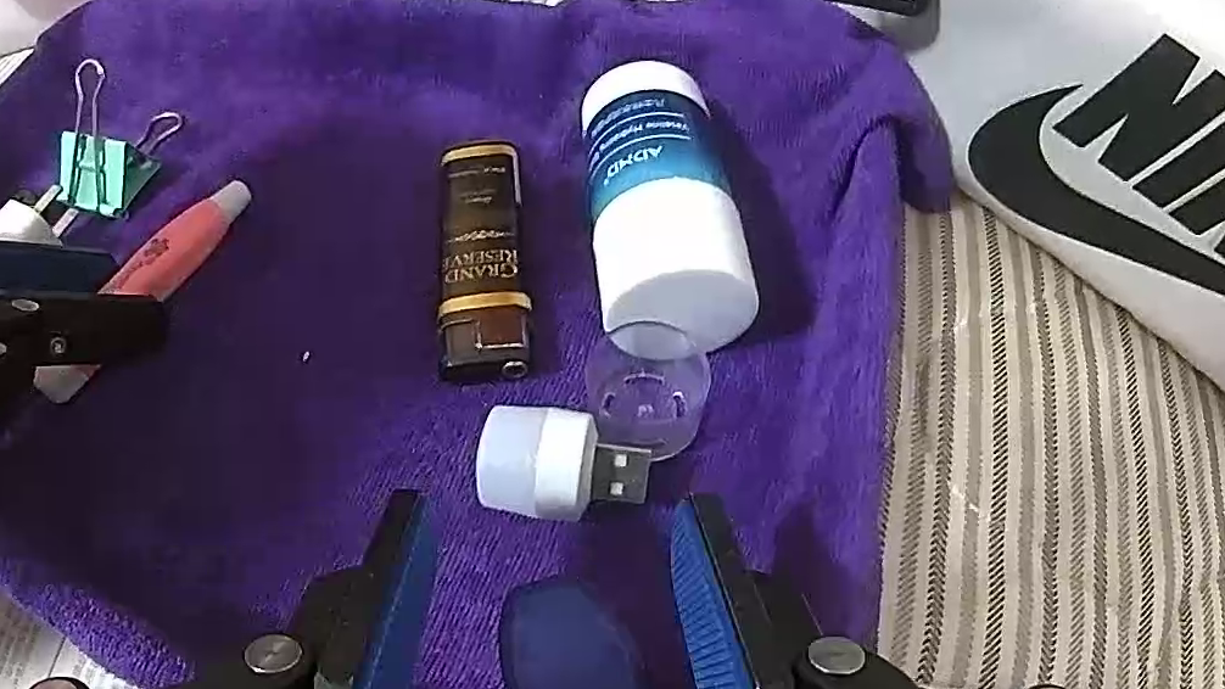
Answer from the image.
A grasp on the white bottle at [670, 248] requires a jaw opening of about 0.03 m.
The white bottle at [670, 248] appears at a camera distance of 0.16 m.
